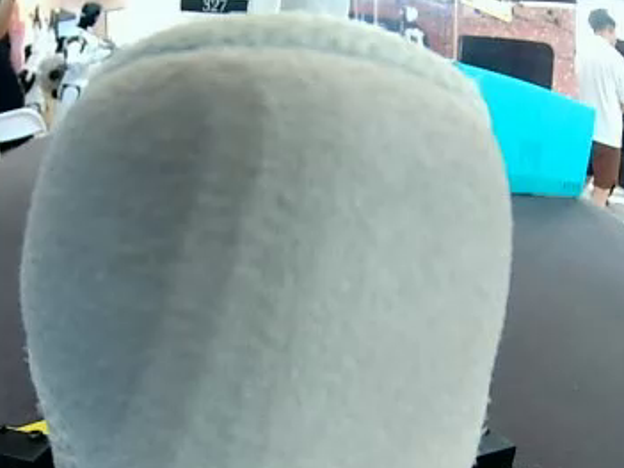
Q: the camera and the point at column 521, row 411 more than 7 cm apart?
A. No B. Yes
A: B.
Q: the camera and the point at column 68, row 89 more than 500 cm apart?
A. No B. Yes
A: A.
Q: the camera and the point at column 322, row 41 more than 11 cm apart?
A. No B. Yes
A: A.
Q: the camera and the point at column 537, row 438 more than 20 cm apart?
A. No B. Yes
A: A.
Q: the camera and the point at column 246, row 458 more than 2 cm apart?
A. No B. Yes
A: B.
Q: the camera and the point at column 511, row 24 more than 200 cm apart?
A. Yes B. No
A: A.
